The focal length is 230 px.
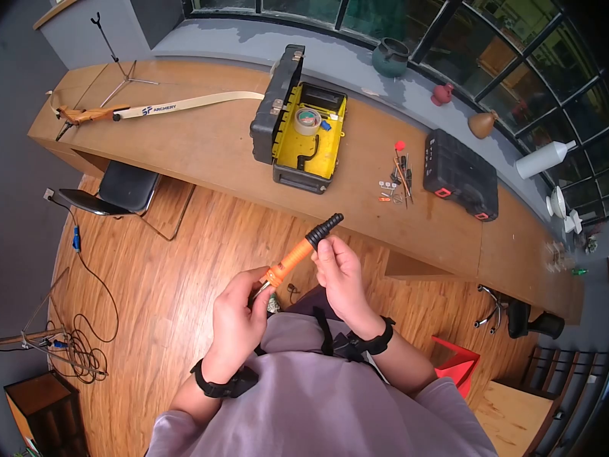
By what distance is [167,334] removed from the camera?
125.7 cm

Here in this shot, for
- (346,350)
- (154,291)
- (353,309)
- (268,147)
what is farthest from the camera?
(154,291)

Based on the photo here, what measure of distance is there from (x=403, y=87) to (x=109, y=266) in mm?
2100

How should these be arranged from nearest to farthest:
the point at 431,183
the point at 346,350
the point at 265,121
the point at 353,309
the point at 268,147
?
1. the point at 353,309
2. the point at 346,350
3. the point at 265,121
4. the point at 268,147
5. the point at 431,183

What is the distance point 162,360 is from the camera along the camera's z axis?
119.3 cm

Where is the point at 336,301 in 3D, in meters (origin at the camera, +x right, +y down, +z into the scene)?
(0.047, 0.105, 0.325)

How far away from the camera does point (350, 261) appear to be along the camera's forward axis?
33.6 cm

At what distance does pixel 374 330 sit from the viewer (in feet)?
1.062

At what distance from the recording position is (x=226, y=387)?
0.292 m

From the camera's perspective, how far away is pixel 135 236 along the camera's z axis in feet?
4.404

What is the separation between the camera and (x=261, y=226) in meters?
1.493

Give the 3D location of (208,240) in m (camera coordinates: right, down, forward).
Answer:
(-0.623, 0.077, 1.431)

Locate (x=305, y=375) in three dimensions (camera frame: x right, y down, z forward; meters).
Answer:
(0.005, 0.226, 0.311)

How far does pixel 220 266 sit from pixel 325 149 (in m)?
1.019

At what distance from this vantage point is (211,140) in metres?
0.728

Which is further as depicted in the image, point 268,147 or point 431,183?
point 431,183

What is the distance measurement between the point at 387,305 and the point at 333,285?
57.78 inches

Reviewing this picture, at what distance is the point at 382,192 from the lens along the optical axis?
2.615ft

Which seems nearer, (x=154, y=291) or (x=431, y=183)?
(x=431, y=183)

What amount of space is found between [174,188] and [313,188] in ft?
3.915

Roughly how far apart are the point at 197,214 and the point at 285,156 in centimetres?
95.1

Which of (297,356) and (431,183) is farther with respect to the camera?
(431,183)

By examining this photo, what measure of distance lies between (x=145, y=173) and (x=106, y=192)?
0.273 meters
